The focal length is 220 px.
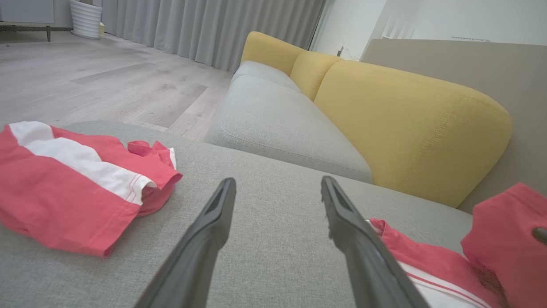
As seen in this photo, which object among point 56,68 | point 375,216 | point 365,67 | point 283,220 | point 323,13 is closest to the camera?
point 283,220

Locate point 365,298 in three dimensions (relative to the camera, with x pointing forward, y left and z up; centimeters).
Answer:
(6.0, -2.7, -4.2)

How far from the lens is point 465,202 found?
738mm

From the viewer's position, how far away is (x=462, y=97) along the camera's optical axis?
600mm

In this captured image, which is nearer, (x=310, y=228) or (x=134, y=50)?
(x=310, y=228)

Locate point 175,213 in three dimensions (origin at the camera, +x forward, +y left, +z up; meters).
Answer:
(0.247, 0.113, -0.069)

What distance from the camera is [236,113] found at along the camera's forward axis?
724 mm

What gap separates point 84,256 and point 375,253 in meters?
0.233

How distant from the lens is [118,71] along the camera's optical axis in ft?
6.038

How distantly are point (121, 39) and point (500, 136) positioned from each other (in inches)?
164.11

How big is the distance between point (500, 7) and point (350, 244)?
5.586ft

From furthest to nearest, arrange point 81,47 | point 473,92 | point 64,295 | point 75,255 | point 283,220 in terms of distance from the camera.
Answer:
point 81,47
point 473,92
point 283,220
point 75,255
point 64,295

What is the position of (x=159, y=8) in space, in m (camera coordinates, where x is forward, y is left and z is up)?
(3.169, 1.652, 2.104)

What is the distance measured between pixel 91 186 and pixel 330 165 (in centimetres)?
58.3

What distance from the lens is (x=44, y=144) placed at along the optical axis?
0.224 metres

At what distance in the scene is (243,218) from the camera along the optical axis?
270 mm

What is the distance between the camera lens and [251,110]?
77.7 centimetres

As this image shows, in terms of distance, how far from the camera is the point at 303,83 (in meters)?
2.007

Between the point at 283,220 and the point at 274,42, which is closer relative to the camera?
the point at 283,220

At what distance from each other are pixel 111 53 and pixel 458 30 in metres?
3.025

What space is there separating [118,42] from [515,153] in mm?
3892

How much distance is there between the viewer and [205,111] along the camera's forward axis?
1661 mm

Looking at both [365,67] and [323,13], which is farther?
[323,13]
